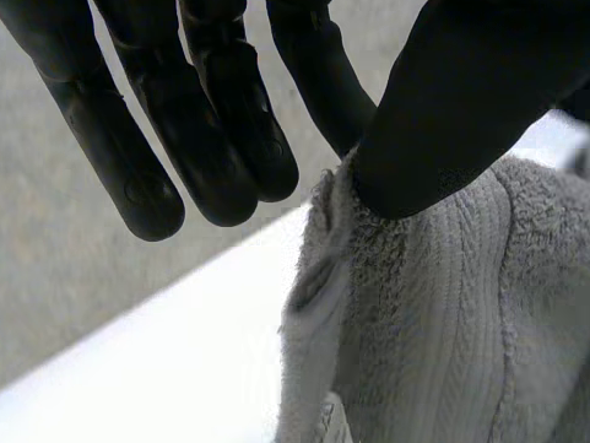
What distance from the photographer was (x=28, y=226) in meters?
0.621

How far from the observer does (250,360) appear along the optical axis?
497 mm

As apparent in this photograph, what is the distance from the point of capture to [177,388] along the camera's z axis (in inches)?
19.61

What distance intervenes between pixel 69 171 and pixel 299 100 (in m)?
0.360

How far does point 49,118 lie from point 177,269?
0.271 metres

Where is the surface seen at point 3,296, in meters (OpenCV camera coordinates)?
(-0.384, 0.099, 0.618)

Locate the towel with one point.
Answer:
(465, 339)

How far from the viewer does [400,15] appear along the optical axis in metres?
0.833

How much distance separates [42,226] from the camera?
62.8 cm

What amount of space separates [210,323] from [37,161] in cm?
31.0

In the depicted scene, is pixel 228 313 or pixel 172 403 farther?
pixel 228 313

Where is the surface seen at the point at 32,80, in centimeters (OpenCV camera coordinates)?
(-33.2, -17.9, 60.0)

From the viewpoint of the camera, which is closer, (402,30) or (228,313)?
(228,313)

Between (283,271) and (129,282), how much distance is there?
0.247m

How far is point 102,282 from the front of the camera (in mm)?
674

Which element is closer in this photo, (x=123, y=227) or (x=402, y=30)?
(x=123, y=227)

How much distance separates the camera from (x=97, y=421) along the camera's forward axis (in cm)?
49.5

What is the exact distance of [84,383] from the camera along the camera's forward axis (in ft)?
1.868
